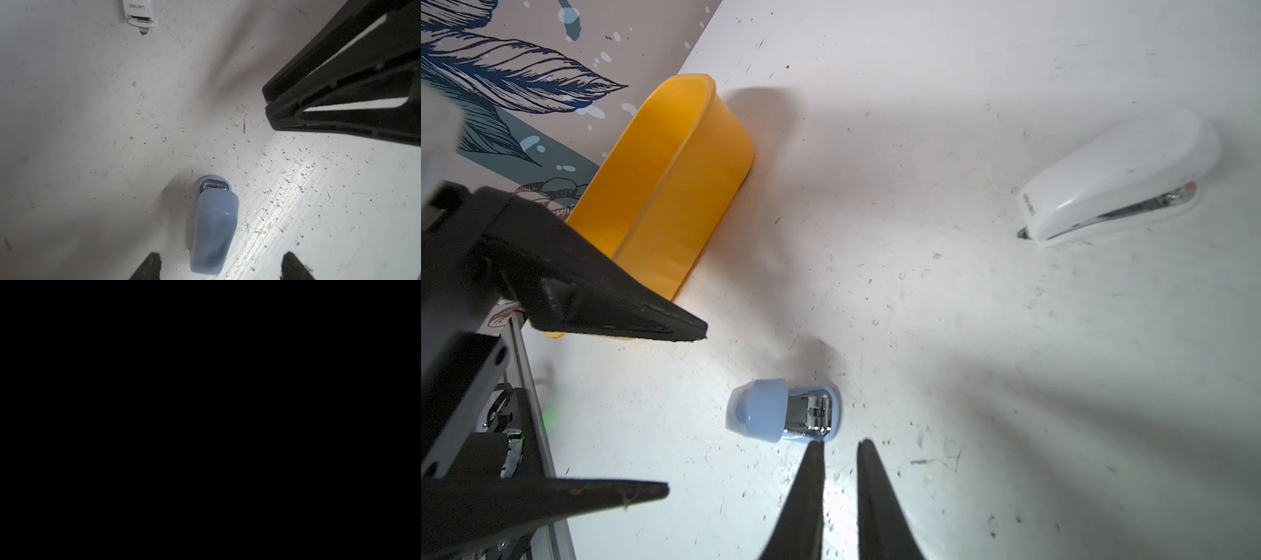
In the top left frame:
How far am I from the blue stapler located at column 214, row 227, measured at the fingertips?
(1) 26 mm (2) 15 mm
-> 1
